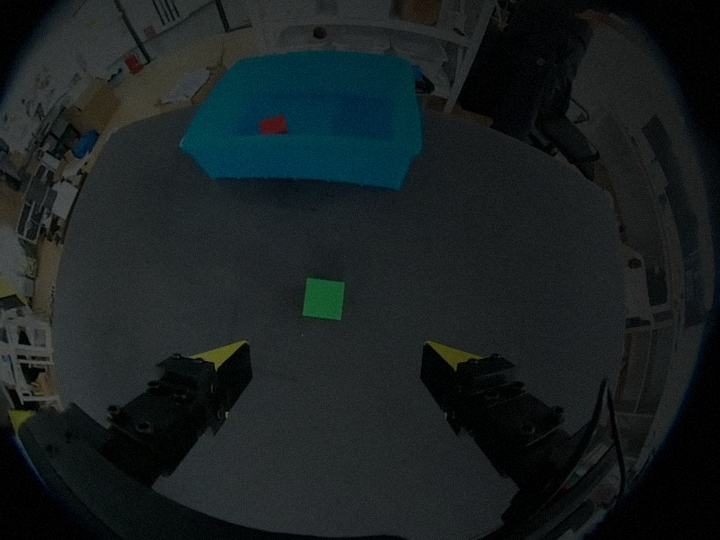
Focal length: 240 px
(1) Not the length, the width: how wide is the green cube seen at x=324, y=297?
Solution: 0.030 meters.
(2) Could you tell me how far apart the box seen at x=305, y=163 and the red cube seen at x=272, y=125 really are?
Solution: 0.072 meters.
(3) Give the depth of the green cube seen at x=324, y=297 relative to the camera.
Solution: 0.177 meters.
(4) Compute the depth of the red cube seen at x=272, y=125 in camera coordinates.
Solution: 0.217 meters.
